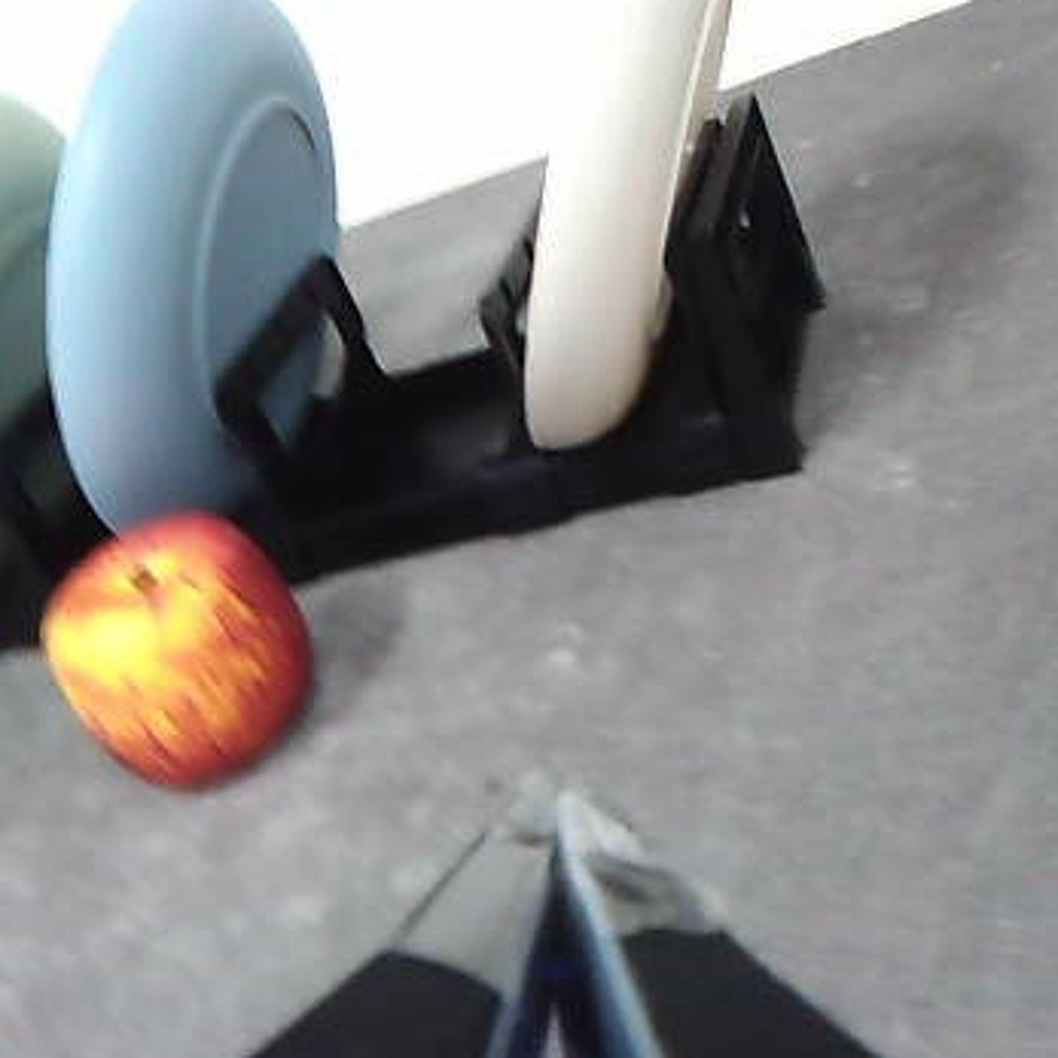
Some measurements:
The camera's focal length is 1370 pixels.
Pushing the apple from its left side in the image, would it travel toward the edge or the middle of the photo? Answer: the middle
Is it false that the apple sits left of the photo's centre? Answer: no
